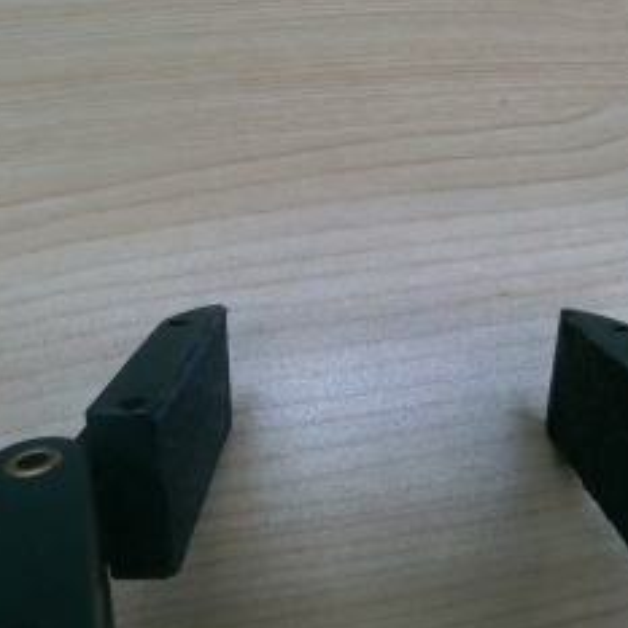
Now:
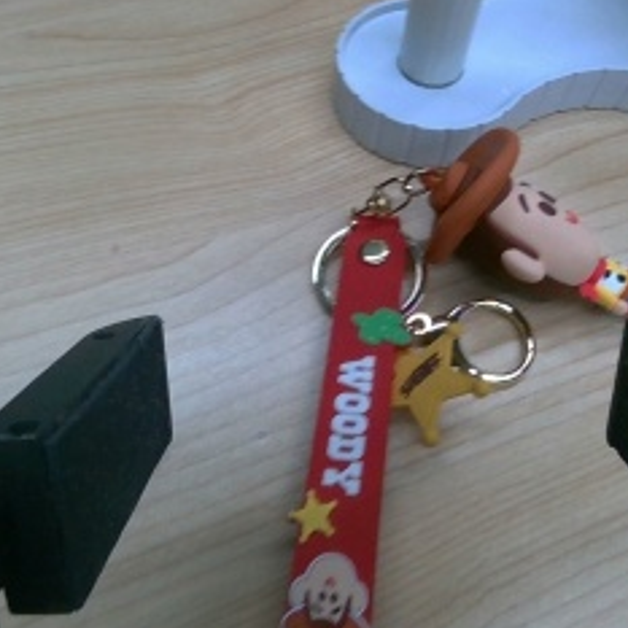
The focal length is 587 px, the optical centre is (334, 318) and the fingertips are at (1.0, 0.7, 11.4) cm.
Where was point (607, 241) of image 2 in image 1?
out of view
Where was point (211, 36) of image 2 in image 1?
out of view
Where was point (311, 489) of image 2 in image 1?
out of view
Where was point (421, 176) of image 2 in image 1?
out of view
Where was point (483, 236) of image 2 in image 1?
out of view
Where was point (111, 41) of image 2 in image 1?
out of view
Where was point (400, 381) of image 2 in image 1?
out of view
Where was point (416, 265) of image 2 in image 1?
out of view
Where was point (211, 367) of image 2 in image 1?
[620, 220]
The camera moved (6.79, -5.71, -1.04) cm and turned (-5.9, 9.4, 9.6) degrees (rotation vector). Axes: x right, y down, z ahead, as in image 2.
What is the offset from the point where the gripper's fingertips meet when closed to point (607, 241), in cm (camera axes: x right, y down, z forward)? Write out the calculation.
Match in image 1: out of view, so can't triangulate
Estimated depth ≈ 17.1 cm
Right of the camera = (x - centre x) * depth / focal length = (607 - 334) * 17.1 / 587 = 8.0 cm
Down from the camera = (y - centre y) * depth / focal length = (241 - 318) * 17.1 / 587 = -2.2 cm
Offset = (right, down, depth) - fingertips = (8.0, -2.2, 17.1) - (1.0, 0.7, 11.4) = (7.0, -2.9, 5.7) cm
Would the fingertips close on that exact spot? no
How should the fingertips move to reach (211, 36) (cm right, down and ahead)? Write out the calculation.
Match in image 1: out of view, so can't triangulate
Estimated depth ≈ 19.6 cm
Right of the camera = (x - centre x) * depth / focal length = (211 - 334) * 19.6 / 587 = -4.1 cm
Down from the camera = (y - centre y) * depth / focal length = (36 - 318) * 19.6 / 587 = -9.4 cm
Offset = (right, down, depth) - fingertips = (-4.1, -9.4, 19.6) - (1.0, 0.7, 11.4) = (-5.1, -10.1, 8.2) cm
Would the fingertips close on that exact spot? no
